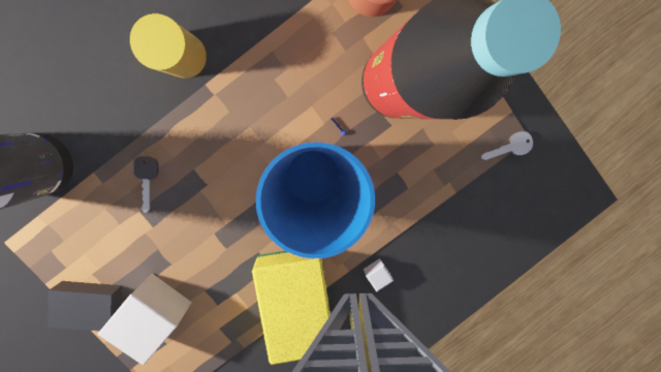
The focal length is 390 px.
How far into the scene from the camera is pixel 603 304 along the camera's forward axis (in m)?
1.12

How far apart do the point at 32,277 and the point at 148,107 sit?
198mm

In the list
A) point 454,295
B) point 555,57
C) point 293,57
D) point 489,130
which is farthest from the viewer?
point 555,57

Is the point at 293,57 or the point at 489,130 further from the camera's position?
the point at 489,130

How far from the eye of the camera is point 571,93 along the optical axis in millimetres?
1011

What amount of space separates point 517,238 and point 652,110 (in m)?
0.95

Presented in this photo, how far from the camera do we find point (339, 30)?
34.9cm

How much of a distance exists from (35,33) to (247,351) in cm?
34.9

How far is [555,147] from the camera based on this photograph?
0.38 meters

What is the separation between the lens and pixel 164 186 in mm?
363

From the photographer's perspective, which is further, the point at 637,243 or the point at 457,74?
the point at 637,243

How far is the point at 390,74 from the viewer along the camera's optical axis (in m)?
0.24

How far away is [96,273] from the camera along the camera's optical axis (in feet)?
1.23

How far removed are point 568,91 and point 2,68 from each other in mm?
1127

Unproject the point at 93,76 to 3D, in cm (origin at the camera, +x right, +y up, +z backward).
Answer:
(-20.8, 9.6, -34.5)

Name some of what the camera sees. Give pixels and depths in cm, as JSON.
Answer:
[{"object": "cube", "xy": [146, 319], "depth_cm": 33.5}, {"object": "sponge", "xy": [290, 303], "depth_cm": 35.1}, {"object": "key", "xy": [147, 176], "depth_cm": 35.7}, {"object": "block", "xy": [378, 275], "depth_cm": 37.3}, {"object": "cylinder", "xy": [166, 47], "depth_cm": 28.6}, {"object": "bottle", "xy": [458, 57], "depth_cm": 17.9}]

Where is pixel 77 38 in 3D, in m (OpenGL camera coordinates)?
(-0.218, 0.127, -0.339)

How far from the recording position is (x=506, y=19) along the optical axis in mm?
151
